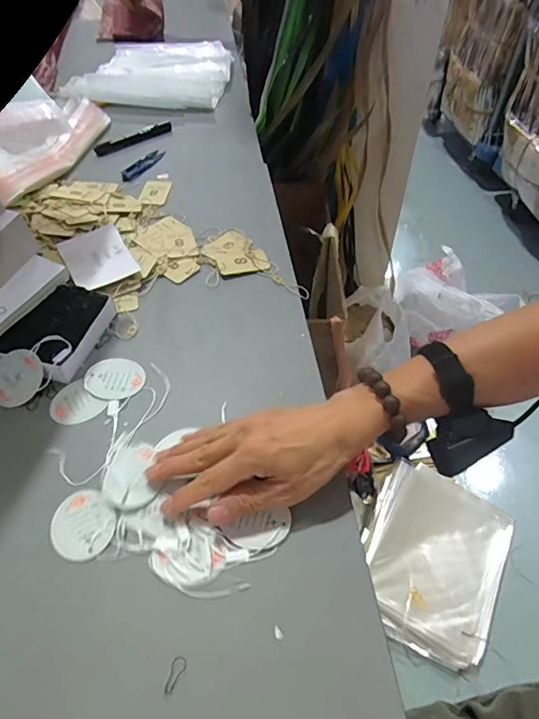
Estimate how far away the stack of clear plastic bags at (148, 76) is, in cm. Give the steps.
Endpoints: (68, 80), (230, 80)
True span ≈ 32.7 cm
Apparent span = 230 - 68 = 162 px
Focal length ≈ 460 px
Distance from the camera = focal length * true span / apparent span = 460 * 32.7 / 162 = 92.9 cm
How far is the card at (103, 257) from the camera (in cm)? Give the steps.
Endpoints: (69, 276), (129, 250)
True span ≈ 8.0 cm
Apparent span = sqrt((129 - 69)^2 + (276 - 250)^2) = 65 px
Distance from the camera = focal length * true span / apparent span = 460 * 8.0 / 65 = 56.6 cm
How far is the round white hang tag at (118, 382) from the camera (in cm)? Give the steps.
Endpoints: (83, 379), (145, 379)
True span ≈ 6.3 cm
Apparent span = 145 - 83 = 62 px
Distance from the camera = focal length * true span / apparent span = 460 * 6.3 / 62 = 46.7 cm
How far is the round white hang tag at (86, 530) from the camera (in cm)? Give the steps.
Endpoints: (82, 489), (82, 562)
True span ≈ 6.0 cm
Apparent span = 562 - 489 = 73 px
Distance from the camera = focal length * true span / apparent span = 460 * 6.0 / 73 = 37.8 cm
